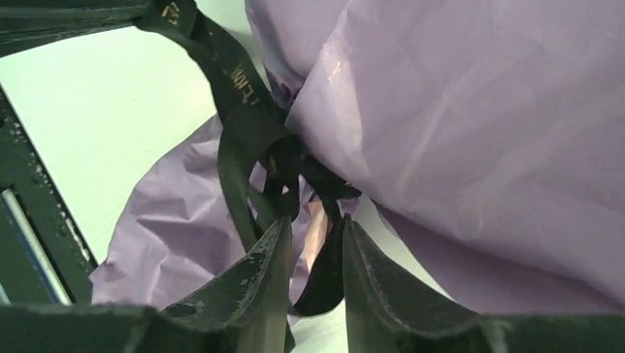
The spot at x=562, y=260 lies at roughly 11.1 cm from the camera.
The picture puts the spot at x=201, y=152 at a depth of 21.6 cm.
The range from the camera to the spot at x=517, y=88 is 11.3 cm.
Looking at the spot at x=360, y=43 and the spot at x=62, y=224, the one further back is the spot at x=62, y=224.
